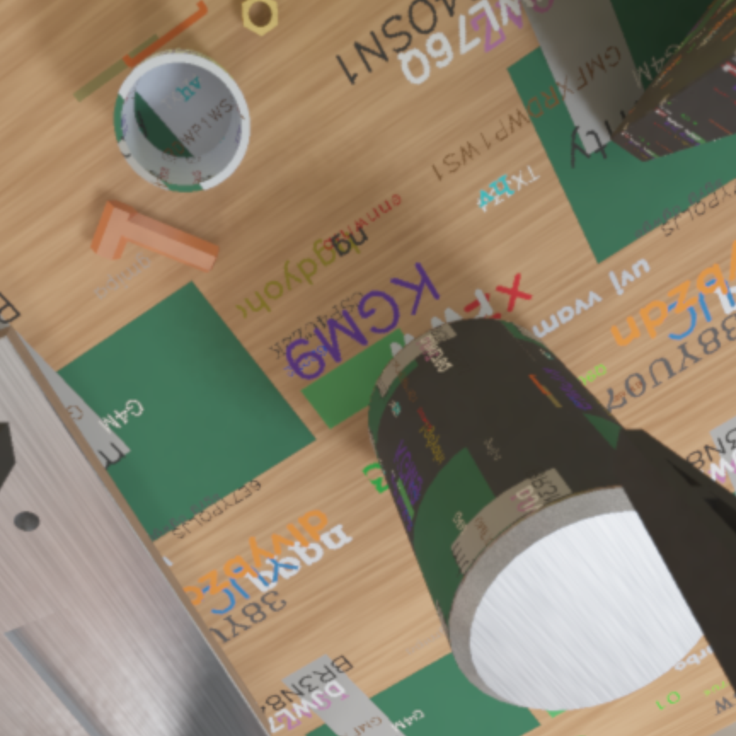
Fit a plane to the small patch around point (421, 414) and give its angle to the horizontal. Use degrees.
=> 90
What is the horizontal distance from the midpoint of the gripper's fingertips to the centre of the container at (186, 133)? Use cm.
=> 4.6
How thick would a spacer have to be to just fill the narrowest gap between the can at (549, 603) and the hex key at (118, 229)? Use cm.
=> 7.1
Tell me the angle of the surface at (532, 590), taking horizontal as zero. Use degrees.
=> 0
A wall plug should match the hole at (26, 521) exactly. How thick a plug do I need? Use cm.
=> 0.9
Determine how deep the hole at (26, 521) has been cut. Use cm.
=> 0.7
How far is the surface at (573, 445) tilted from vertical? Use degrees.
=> 0
